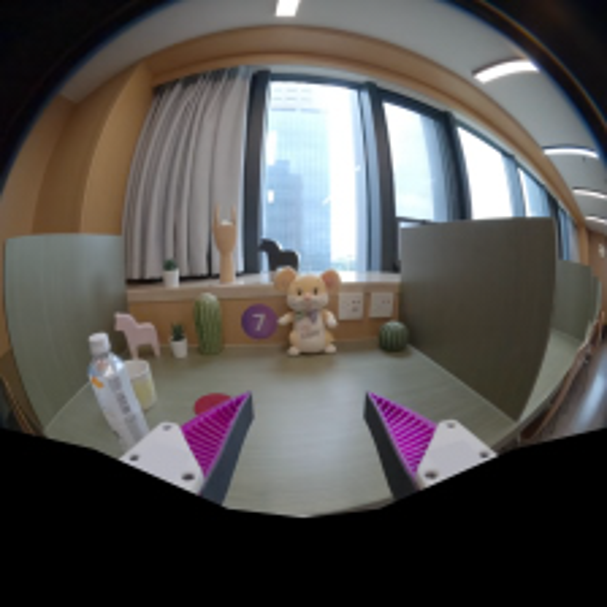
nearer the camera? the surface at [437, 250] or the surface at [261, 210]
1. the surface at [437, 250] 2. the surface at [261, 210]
1

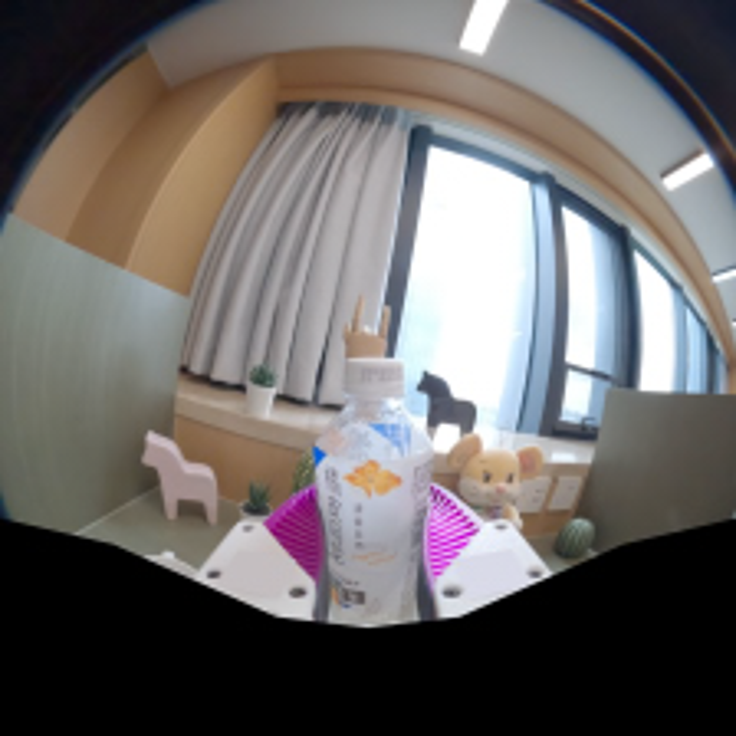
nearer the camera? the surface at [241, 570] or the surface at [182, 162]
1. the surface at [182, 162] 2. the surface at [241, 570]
2

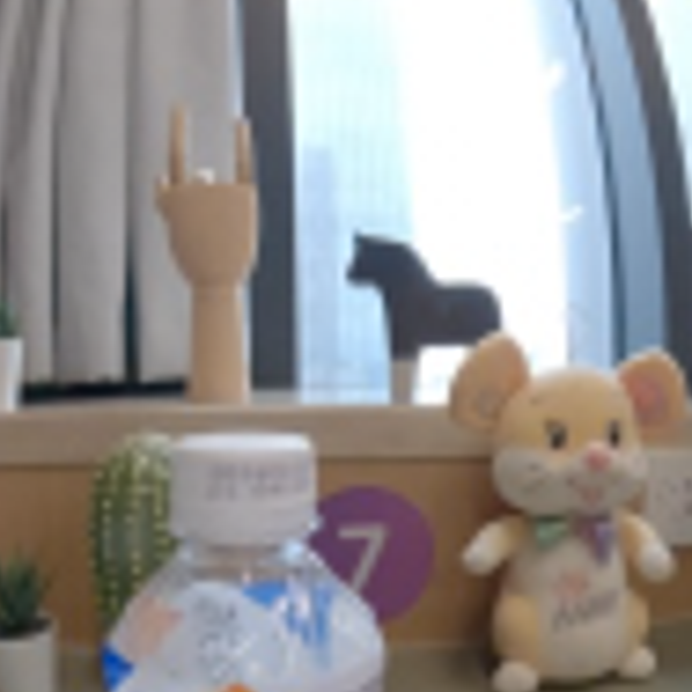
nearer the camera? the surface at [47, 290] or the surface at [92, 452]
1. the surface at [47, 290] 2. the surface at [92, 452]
2

